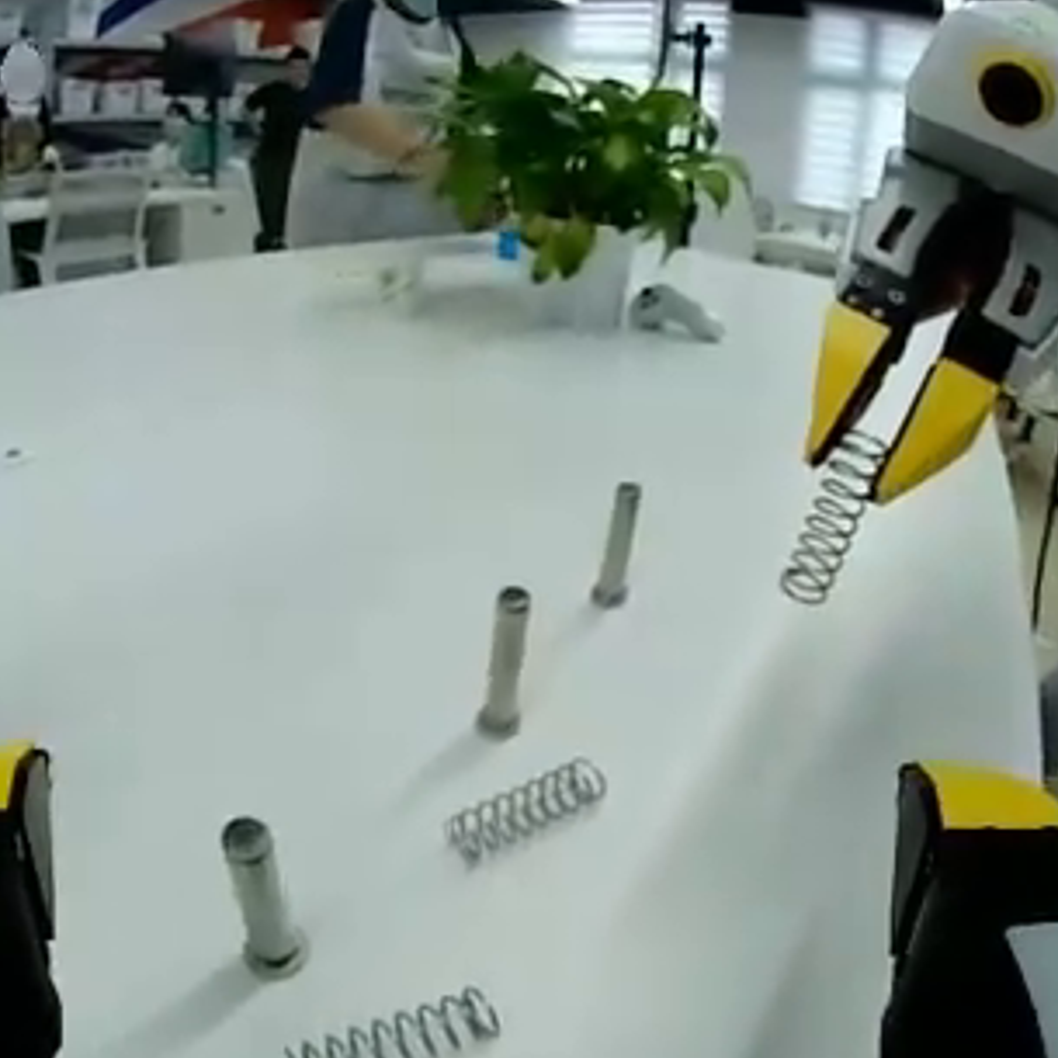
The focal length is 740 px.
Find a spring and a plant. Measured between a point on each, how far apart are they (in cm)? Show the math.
Spring: at (511, 816), depth ~ 21.3 cm
Plant: at (556, 154), depth ~ 78.7 cm
Offset in the image plane ~ 43.6 cm
Depth offset = 78.7 - 21.3 = 57.4 cm
Total distance = sqrt(offset in the image plane**2 + depth offset**2) = sqrt(43.6**2 + 57.4**2) = 72.1 cm
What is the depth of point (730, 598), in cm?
34.5
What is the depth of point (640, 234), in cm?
85.9
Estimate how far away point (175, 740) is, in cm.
22.6
